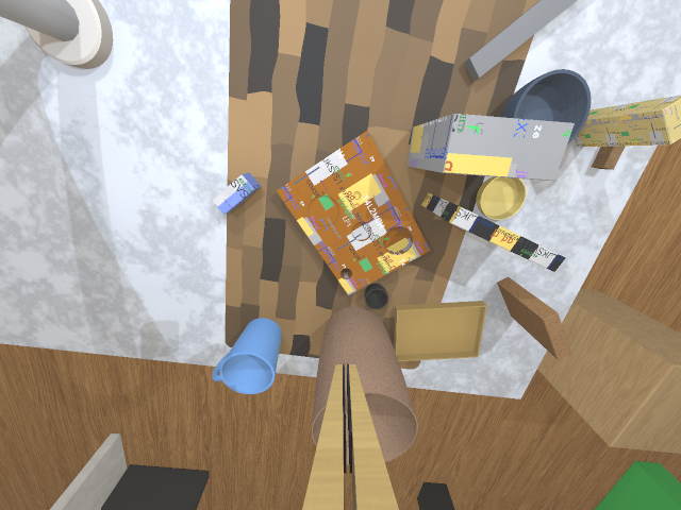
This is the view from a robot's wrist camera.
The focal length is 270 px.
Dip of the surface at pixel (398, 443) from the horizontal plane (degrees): 90 deg
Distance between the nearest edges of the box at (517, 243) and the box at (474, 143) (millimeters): 36 mm
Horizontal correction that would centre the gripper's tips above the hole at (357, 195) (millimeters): 42 mm
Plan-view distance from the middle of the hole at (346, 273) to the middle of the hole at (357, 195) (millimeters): 125 mm
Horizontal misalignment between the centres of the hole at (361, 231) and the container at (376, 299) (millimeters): 122 mm
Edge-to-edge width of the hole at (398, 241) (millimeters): 46 mm
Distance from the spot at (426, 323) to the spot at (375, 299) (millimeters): 110 mm
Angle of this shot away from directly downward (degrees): 21 deg
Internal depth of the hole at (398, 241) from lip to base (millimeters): 16 mm
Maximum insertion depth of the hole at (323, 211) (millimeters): 4 mm
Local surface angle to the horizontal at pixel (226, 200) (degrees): 0 deg
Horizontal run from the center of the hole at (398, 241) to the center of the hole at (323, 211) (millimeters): 122 mm
